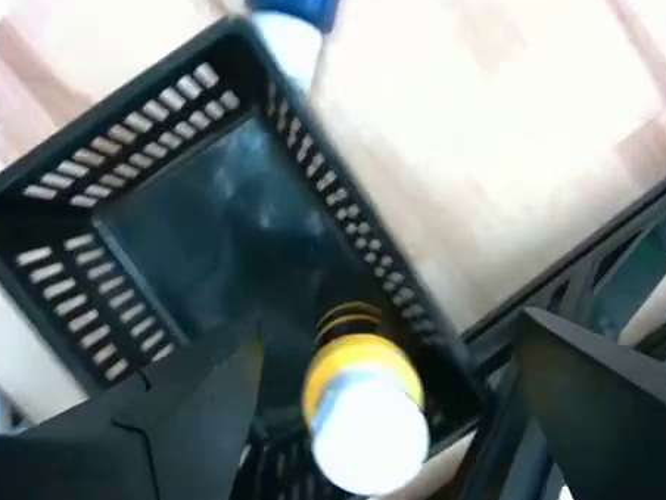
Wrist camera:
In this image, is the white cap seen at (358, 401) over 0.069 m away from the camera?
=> yes
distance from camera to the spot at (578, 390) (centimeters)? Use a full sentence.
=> The camera sees the spot at (578, 390) at a depth of 8.1 cm.
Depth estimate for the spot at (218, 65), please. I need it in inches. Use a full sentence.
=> In camera coordinates, the spot at (218, 65) has a depth of 6.2 in.
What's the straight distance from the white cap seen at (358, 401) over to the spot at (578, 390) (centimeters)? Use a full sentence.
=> The actual distance between the white cap seen at (358, 401) and the spot at (578, 390) is close to 5.0 cm.
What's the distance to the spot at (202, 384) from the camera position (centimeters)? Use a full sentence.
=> Measured from the camera, the spot at (202, 384) is 7.4 cm away.
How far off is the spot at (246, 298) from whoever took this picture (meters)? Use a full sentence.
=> The estimated depth of the spot at (246, 298) from the camera is 0.212 m.
